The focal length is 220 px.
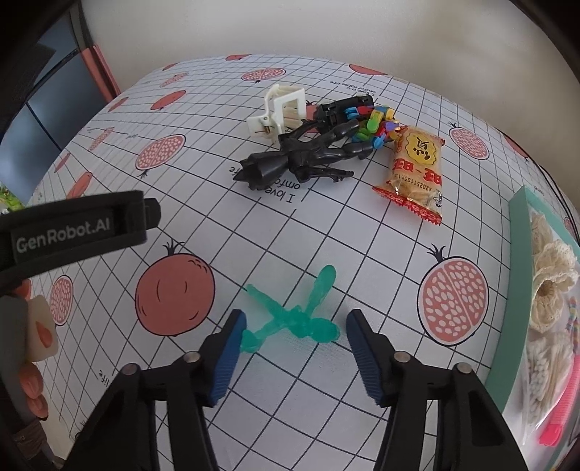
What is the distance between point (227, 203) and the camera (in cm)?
16.7

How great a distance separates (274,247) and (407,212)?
10.4 cm

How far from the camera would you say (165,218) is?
6.56 inches

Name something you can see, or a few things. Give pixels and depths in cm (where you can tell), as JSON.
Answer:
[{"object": "white plastic clip", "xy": [279, 112], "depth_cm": 15.3}, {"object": "teal-rimmed tray", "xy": [515, 275]}, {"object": "orange snack packet", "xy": [417, 170], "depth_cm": 13.8}]

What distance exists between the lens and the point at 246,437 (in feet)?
0.33

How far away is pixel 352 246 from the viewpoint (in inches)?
5.72

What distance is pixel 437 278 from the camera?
132 mm

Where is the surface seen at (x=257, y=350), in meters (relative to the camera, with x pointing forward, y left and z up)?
(0.123, 0.022, -0.056)

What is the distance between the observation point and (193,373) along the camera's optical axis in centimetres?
6.6

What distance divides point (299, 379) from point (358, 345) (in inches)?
1.73

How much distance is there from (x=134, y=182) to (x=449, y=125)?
39.5 centimetres

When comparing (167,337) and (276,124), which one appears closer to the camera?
(167,337)

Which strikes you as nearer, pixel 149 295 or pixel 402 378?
pixel 402 378

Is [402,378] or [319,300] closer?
[402,378]

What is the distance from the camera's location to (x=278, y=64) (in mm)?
291

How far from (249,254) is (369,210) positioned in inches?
3.62

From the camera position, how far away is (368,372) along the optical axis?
7.9cm

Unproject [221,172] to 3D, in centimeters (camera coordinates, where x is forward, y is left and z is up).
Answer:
(18.1, 6.5, 7.4)
